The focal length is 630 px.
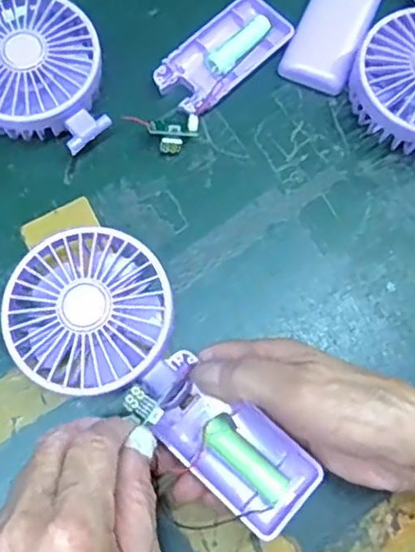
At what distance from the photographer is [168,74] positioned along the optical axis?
0.396 metres

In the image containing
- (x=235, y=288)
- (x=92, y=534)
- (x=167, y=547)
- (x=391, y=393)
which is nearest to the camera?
(x=92, y=534)

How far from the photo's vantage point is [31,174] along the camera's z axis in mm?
387

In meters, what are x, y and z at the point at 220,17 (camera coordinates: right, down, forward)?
(0.009, -0.174, 0.413)

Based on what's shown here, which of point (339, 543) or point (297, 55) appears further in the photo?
point (297, 55)

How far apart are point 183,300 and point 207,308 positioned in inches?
0.59

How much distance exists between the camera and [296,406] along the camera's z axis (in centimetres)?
28.3

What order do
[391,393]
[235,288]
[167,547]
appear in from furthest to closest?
1. [235,288]
2. [167,547]
3. [391,393]

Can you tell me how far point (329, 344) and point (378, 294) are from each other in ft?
0.141

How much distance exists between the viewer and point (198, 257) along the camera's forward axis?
37.8 centimetres

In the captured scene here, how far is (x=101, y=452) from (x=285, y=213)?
191 mm

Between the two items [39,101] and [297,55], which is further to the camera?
[297,55]

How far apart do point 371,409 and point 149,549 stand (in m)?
0.108

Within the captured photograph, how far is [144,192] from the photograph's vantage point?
0.387m

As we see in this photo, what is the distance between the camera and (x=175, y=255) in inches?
14.84

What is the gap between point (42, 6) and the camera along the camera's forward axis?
1.215 ft

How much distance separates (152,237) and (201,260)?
3.2 centimetres

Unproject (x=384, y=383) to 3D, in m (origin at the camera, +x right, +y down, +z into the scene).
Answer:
(0.079, 0.048, 0.293)

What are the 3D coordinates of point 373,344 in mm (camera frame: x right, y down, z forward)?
(94, 38, 371)

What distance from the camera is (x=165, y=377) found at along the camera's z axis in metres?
0.328

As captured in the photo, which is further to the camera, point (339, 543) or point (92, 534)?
point (339, 543)

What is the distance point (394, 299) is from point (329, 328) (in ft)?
0.141

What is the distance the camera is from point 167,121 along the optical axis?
1.295 feet
